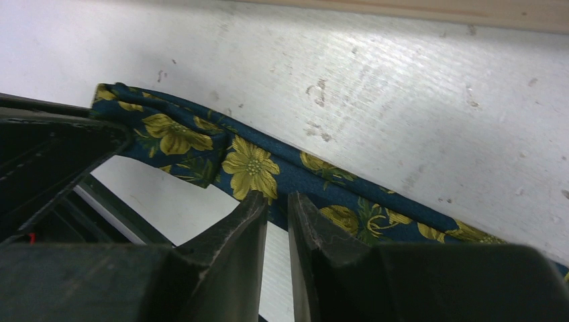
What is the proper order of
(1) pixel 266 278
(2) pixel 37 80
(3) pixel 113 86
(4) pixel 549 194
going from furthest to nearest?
(2) pixel 37 80 → (1) pixel 266 278 → (3) pixel 113 86 → (4) pixel 549 194

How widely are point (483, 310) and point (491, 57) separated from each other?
13.3 cm

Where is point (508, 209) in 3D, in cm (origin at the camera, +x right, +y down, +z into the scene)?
(10.2, 2.2, 13.0)

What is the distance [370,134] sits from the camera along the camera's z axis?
150mm

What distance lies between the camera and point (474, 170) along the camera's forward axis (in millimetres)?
133

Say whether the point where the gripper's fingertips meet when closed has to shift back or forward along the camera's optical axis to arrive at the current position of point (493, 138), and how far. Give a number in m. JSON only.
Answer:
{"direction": "back", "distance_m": 0.021}

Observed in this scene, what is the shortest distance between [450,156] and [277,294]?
0.131 m

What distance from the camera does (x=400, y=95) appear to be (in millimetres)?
141

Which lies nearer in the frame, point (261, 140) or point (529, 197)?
point (529, 197)

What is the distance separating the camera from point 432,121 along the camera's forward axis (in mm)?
137

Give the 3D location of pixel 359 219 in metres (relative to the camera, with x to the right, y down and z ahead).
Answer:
(0.039, 0.030, 0.147)

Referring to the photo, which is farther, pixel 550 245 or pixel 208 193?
pixel 208 193

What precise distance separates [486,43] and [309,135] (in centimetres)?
9.1

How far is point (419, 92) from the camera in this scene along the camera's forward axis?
0.452 feet

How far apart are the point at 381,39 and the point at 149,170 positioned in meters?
0.181

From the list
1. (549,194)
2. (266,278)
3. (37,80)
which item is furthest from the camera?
(37,80)

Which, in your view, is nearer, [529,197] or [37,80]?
[529,197]

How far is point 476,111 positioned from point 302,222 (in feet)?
0.316

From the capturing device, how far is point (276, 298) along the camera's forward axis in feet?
0.619

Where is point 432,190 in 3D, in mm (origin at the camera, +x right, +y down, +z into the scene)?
(73, 15, 142)

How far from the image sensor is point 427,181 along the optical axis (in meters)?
0.142

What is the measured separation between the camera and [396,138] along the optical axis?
14.5cm

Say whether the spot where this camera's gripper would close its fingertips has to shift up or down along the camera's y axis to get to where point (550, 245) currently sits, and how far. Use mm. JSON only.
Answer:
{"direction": "down", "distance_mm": 19}

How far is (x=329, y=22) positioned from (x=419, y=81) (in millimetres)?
54

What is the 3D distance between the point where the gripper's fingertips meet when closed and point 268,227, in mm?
42

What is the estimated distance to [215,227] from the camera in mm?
94

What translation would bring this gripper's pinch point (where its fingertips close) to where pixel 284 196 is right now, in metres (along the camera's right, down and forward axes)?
(0.004, 0.002, 0.014)
